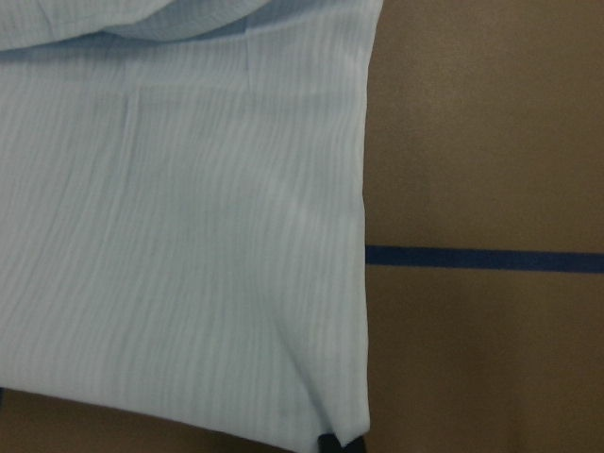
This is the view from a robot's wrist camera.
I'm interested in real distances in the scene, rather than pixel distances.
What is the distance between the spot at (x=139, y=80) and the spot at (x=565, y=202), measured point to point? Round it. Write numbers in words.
Twenty-three centimetres
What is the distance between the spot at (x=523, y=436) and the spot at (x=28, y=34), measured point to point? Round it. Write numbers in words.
Thirty-three centimetres
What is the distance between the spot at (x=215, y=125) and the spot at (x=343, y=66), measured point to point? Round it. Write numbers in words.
Seven centimetres
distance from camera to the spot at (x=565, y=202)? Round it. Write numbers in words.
Twenty-two centimetres
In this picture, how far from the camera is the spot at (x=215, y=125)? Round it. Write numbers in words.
Twenty-three centimetres
